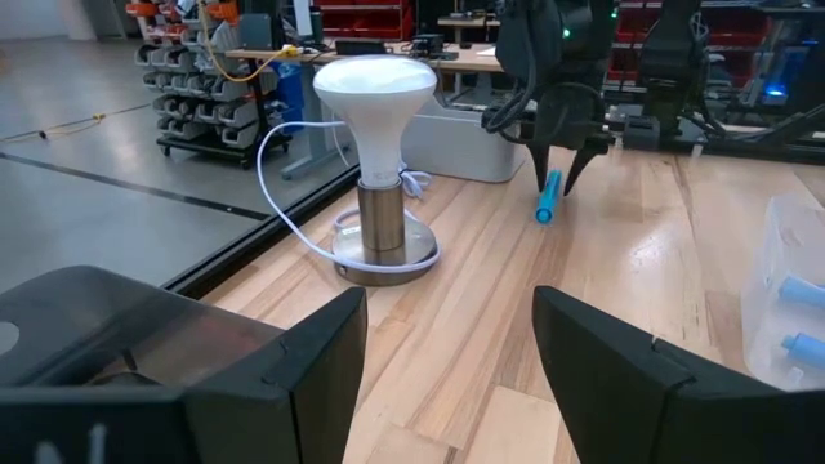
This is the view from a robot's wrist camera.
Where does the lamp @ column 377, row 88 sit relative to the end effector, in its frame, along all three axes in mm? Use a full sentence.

Relative to the gripper's fingertips, the lamp is positioned 38 millimetres to the left, 53 millimetres up and 213 millimetres forward.

